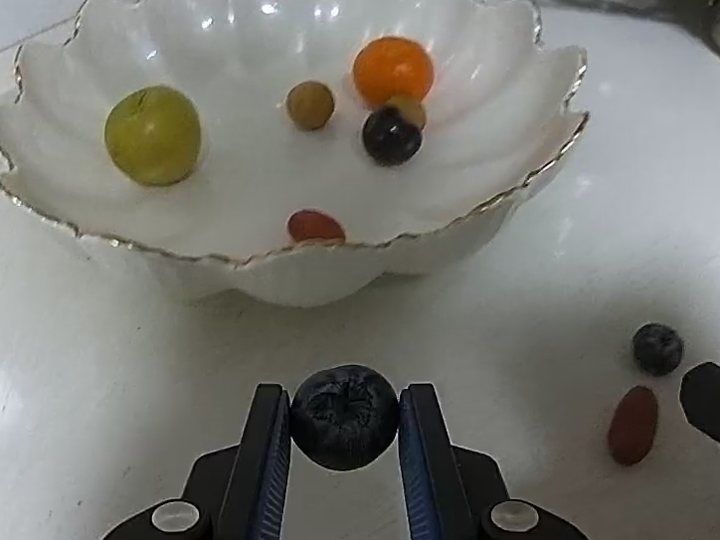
If the scalloped white bowl at 250,8 were slid sideways to the farther side edge of the photo, which edge would it reach, left or right?
right

In this photo, which way should my eyes move to go from the green fruit at 153,134 to the orange fruit at 393,70, left or right?
right

After img = np.flipud(img), which side of the green fruit at 153,134 is the blueberry on, left or right?
right

Measuring distance in pixels from the image's bottom edge, which of the blueberry or the dark round fruit at 390,134 is farther?
the dark round fruit

If the robot kept only the right half of the image, would the part of the scalloped white bowl at 250,8 still be visible?
no

